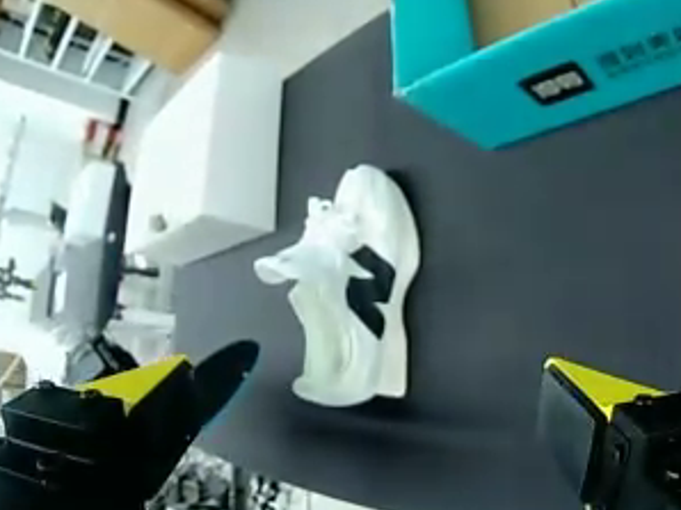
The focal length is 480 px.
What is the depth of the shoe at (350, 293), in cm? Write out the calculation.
Real span: about 24.1 cm
Opposite edges: (321, 199), (381, 393)
Apparent span = sqrt((381 - 321)^2 + (393 - 199)^2) = 203 px
Distance from the camera = focal length * real span / apparent span = 480 * 24.1 / 203 = 57.0 cm
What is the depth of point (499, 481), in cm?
41.1
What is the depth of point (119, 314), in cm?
169.4
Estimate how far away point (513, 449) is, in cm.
41.3
